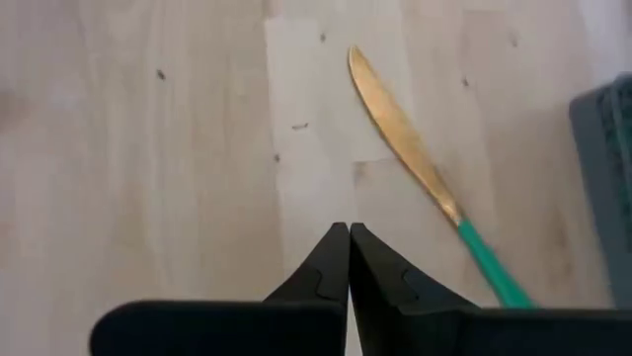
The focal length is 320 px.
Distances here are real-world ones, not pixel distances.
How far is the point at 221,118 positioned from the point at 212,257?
8.3 cm

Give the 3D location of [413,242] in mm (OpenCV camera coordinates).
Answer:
(60, 40, 202)

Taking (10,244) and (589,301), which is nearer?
(10,244)

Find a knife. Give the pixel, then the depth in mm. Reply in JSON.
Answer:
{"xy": [415, 159], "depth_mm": 209}

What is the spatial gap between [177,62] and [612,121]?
0.272 metres

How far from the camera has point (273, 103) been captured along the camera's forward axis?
0.658ft

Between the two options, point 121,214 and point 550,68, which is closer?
point 121,214

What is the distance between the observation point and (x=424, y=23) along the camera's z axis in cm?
22.4

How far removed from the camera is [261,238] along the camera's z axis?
18.9cm

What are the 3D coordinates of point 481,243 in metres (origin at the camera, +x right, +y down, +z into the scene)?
(0.105, 0.041, 0.204)

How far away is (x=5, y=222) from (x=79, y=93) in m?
0.080

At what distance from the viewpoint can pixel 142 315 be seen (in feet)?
0.111

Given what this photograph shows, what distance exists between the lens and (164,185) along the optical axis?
185 millimetres

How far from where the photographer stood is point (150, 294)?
176mm

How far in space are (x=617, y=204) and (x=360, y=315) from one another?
0.208 metres

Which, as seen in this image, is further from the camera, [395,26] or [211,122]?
[395,26]

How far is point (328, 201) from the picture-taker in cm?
19.7

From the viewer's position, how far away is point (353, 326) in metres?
0.189
